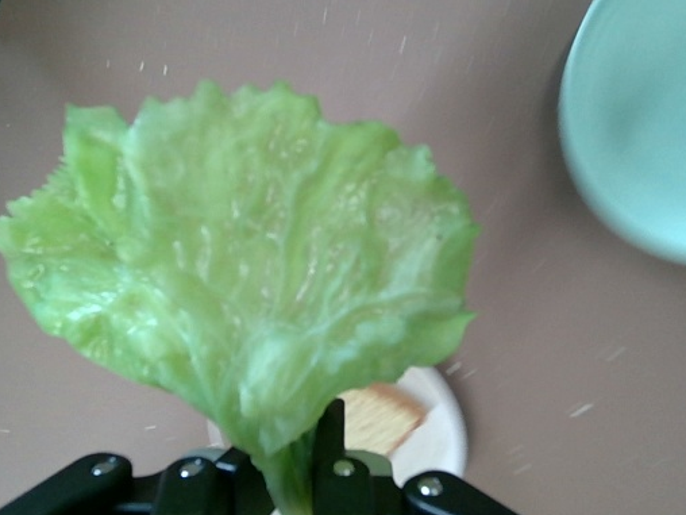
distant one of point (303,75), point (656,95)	Point (303,75)
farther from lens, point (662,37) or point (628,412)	Point (628,412)
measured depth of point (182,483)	109 mm
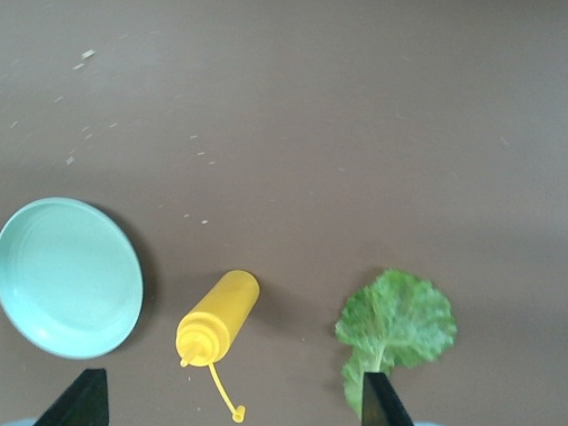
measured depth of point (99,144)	495 mm
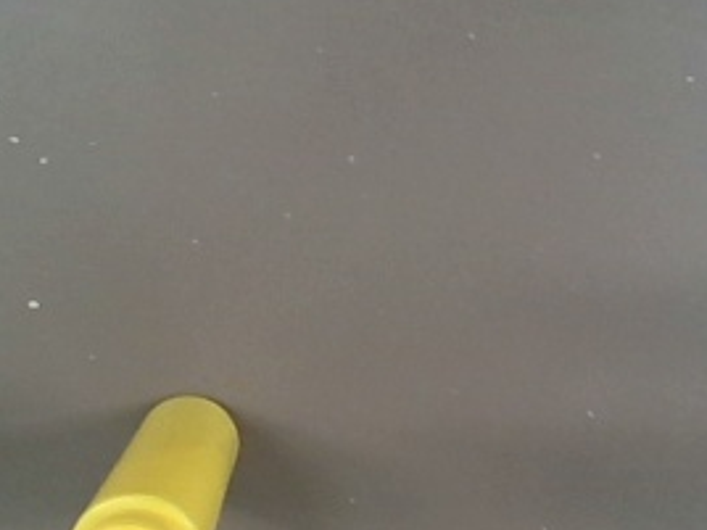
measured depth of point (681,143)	468 mm
